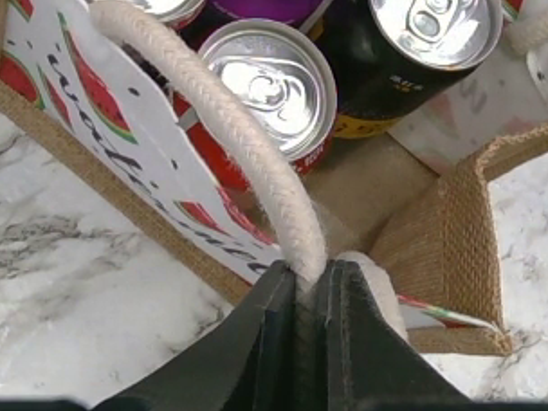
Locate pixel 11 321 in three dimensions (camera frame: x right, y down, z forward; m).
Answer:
(-0.114, 0.051, 0.323)

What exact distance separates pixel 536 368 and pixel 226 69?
264mm

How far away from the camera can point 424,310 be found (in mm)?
221

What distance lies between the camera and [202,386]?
0.083m

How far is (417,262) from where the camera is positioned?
0.271 m

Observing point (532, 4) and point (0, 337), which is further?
point (0, 337)

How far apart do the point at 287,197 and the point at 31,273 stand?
22.0 centimetres

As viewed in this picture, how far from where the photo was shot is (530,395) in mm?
391

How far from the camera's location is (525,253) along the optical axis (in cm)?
40.9

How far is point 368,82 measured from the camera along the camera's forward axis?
25.4 centimetres

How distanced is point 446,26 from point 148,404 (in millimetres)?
200

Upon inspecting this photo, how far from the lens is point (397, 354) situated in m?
0.092

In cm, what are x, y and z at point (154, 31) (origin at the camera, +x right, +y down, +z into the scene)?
(-2.9, -4.2, 17.3)

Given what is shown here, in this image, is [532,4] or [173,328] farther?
[173,328]

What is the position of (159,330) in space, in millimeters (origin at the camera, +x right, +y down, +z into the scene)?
(-53, 59, 340)

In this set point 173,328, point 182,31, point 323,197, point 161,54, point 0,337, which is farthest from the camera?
point 323,197

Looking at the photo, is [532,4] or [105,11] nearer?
[105,11]

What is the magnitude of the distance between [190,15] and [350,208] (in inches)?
6.73

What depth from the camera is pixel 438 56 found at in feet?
0.786

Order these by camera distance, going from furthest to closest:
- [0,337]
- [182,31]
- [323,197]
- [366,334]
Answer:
[323,197] > [0,337] > [182,31] > [366,334]

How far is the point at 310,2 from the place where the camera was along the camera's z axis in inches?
10.71

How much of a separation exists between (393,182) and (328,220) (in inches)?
1.79

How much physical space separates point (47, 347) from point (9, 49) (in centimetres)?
13.3
